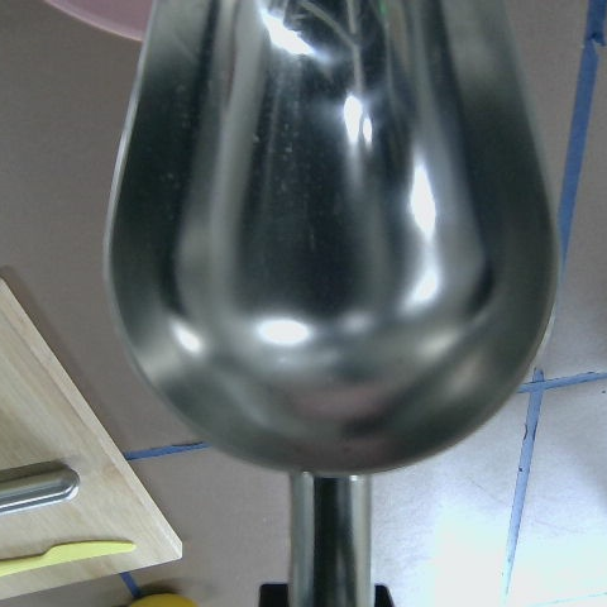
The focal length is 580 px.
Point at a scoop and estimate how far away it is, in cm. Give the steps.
Pixel: (333, 266)
Opposite edges: (115, 303), (551, 303)
Size in pixels = 551 − 115 = 436 px
Real size ≈ 9.5 cm
Distance = focal length × real size ÷ size in pixels = 580 × 9.5 ÷ 436 = 12.6 cm
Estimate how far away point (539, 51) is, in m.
0.31
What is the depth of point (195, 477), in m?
0.50
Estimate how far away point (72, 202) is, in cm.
33.5
